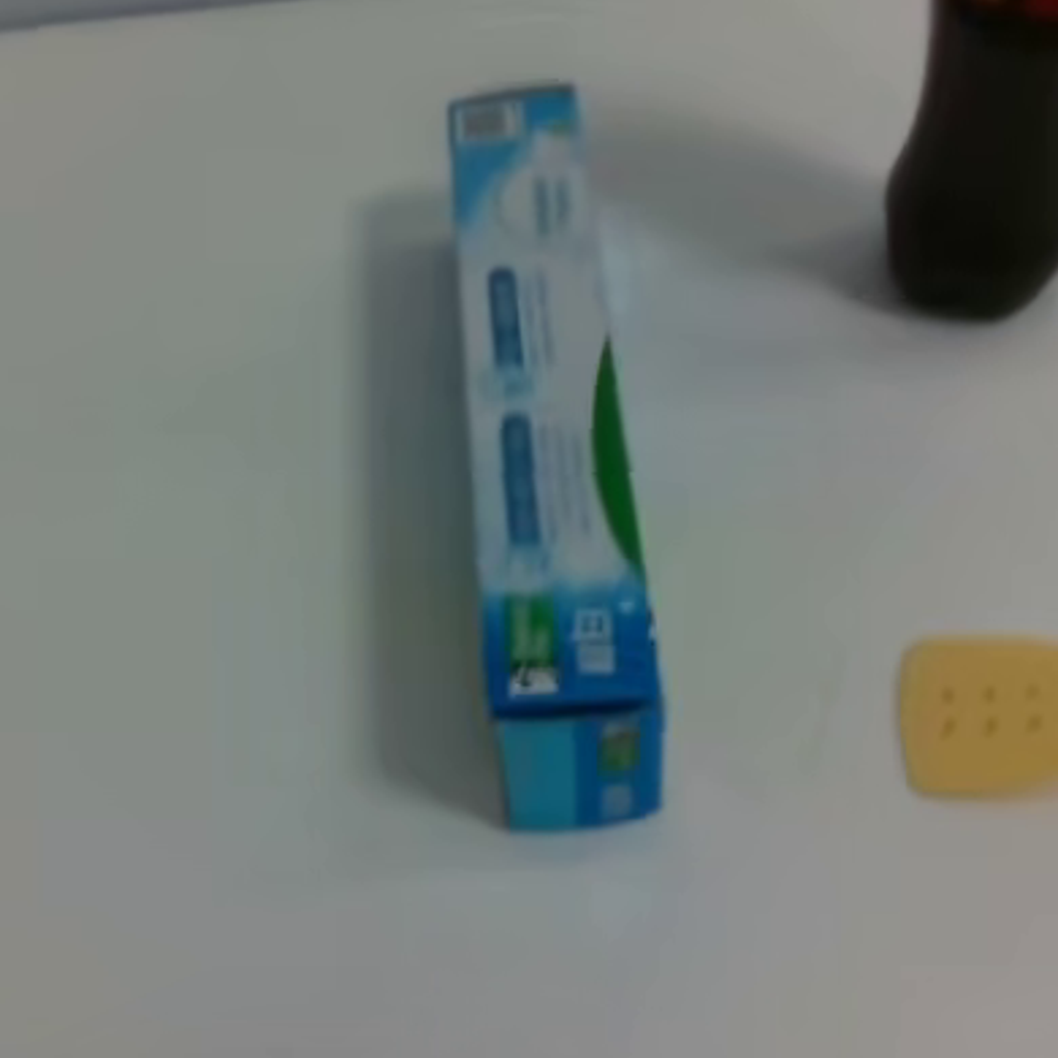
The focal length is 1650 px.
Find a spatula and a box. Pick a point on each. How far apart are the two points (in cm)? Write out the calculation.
Spatula: pixel (1053, 717), depth ≈ 45.1 cm
Box: pixel (549, 579), depth ≈ 41.9 cm
Difference across the image ≈ 14.5 cm
Depth difference = 45.1 − 41.9 = 3.2 cm
Straight-line distance = √(difference across the image² + depth difference²) = √(14.5² + 3.2²) = 14.8 cm
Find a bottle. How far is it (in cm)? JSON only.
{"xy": [1007, 82], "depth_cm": 47.4}
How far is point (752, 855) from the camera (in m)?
0.43
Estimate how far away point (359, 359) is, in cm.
58.1
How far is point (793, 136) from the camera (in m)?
0.64
